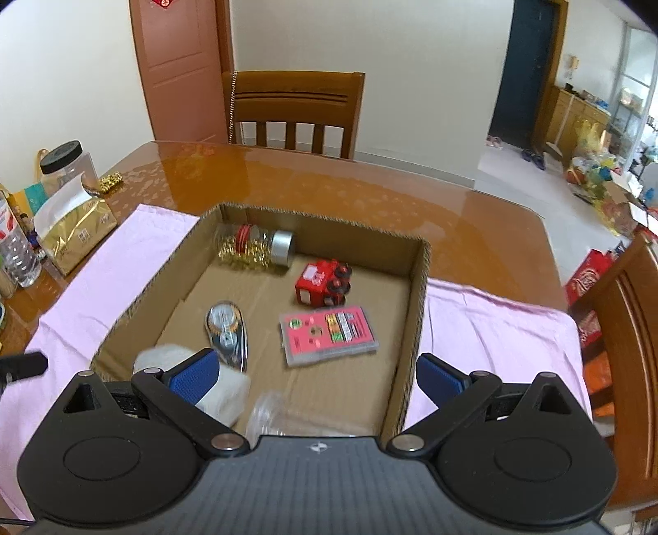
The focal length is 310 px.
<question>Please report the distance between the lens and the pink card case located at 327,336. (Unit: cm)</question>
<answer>27.9 cm</answer>
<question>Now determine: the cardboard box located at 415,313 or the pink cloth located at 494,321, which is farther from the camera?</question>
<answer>The pink cloth</answer>
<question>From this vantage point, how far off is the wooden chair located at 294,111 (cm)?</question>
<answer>71.6 cm</answer>
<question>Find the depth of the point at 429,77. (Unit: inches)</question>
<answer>56.9 in</answer>
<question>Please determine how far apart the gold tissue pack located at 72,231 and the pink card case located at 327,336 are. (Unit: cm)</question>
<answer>41.3 cm</answer>
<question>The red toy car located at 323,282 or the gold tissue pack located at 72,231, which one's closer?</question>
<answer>The red toy car</answer>
